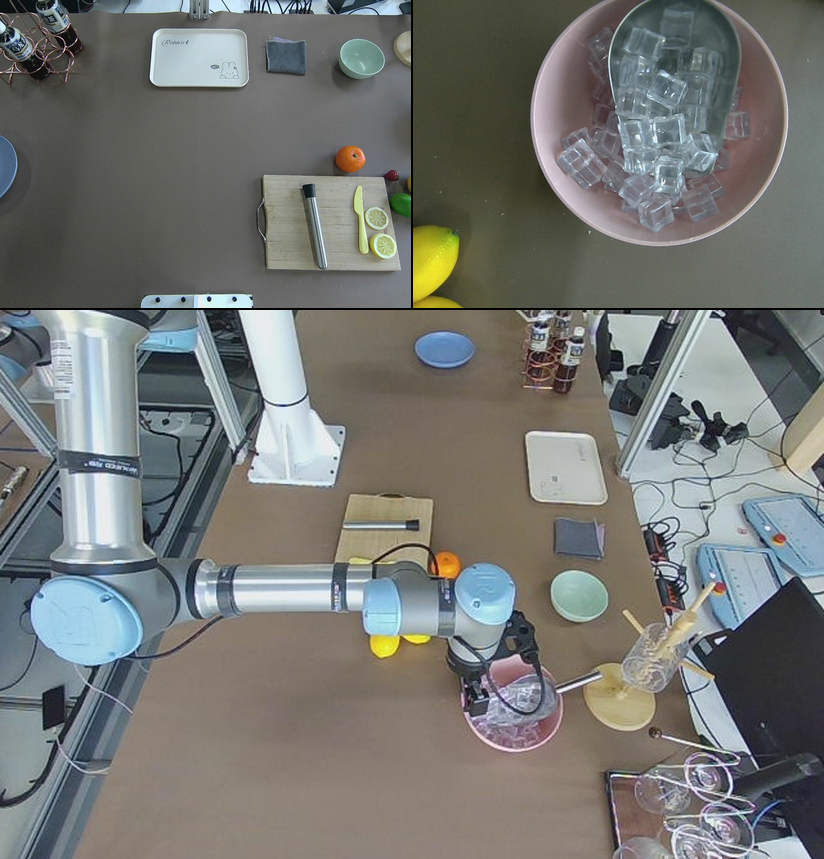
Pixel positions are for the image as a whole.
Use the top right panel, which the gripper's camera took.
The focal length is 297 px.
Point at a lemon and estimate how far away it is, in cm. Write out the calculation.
Location: (429, 259)
Edge pixels: (436, 226), (436, 289)
Span in the image = 289 - 226 = 63 px
Physical span ~ 6.1 cm
Distance from the camera = focal length * physical span / span in the image = 297 * 6.1 / 63 = 28.8 cm
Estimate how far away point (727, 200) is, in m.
0.253
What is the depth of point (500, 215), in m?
0.330
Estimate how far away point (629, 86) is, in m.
0.239
